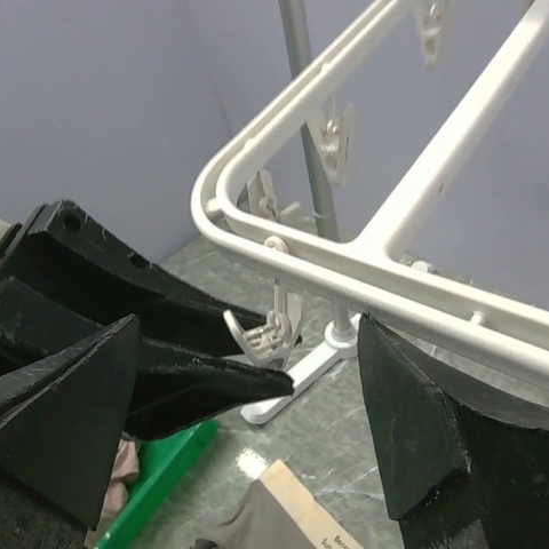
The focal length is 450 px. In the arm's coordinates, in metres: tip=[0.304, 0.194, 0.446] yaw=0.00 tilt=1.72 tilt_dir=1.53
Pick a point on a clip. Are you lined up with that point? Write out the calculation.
Clip: at (264, 332)
Spot straight below the gripper: below the picture
Error right in the picture ≈ -0.002 m
Error up in the picture ≈ 0.026 m
Picture right, in the arm's axes = (cos(yaw), sin(yaw)) = (cos(0.00), sin(0.00)) = (1.000, 0.000)
Picture up, in the arm's axes = (-sin(yaw), cos(yaw)) = (0.000, 1.000)
Move = error right * picture right + error up * picture up = -0.002 * (1.000, 0.000) + 0.026 * (0.000, 1.000) = (-0.002, 0.026) m
New position = tip + move = (0.304, 0.194) + (-0.002, 0.026) = (0.302, 0.220) m
Length of the move = sqrt((-0.002)^2 + 0.026^2) = 0.026 m
Lined up (within 0.02 m)? 0.026 >= 0.02, so no
